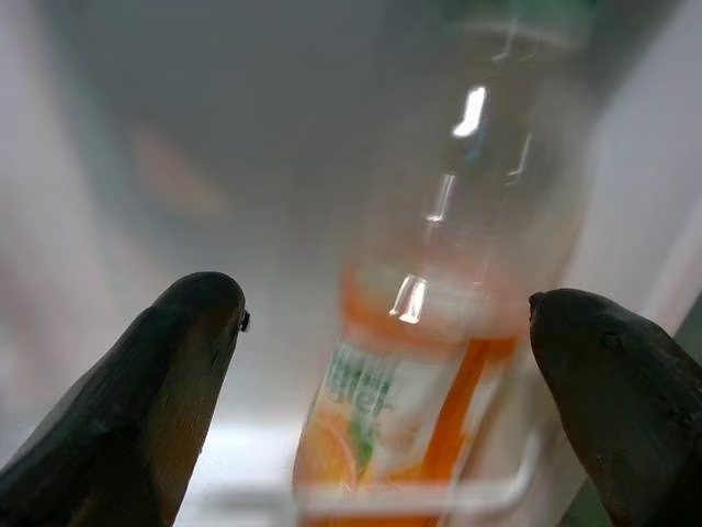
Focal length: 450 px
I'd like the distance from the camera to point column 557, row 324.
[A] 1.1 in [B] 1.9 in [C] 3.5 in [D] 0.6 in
C
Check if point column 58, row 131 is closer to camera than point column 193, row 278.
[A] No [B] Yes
A
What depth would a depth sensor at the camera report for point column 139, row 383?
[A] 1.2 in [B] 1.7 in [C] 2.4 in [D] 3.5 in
C
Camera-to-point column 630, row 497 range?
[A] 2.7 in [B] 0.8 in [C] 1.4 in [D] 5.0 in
A
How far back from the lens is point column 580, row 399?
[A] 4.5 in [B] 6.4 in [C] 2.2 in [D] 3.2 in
D
